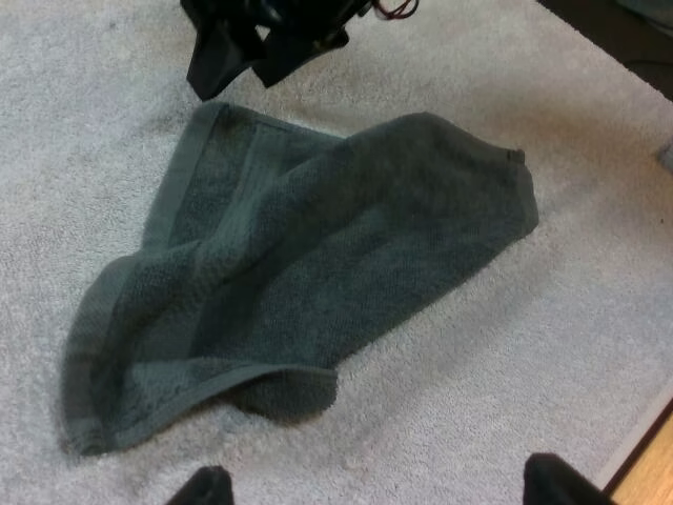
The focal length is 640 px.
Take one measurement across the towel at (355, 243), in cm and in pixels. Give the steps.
Actual size ~ 30.0 cm
Opposite edges: (88, 289), (538, 213)
Apparent size = sqrt((538 - 88)**2 + (289 - 213)**2) = 456 px
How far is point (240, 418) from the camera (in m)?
0.33
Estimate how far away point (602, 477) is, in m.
0.36
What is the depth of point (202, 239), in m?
0.38
